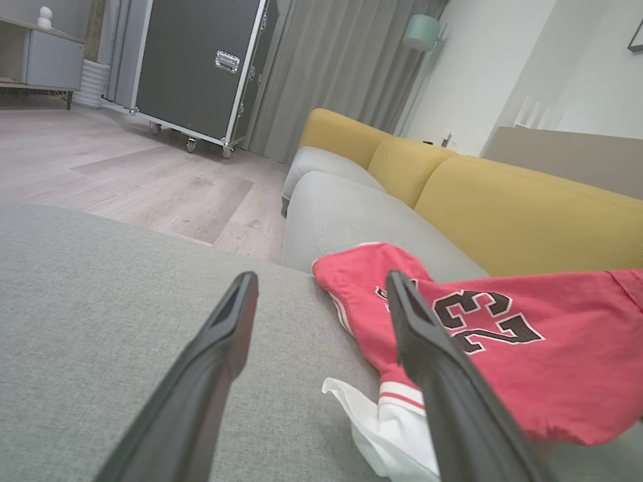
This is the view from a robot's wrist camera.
In this picture, how far from the camera is the yellow backrest located at (527, 213), in cm? Leave out the unit. 96
Of the spot at pixel (149, 217) and the spot at pixel (117, 276), which lies nearer to the camera? spot at pixel (117, 276)
Need depth of the black flight case located at (193, 59) from the camera. [cm] Leave out the unit. 226
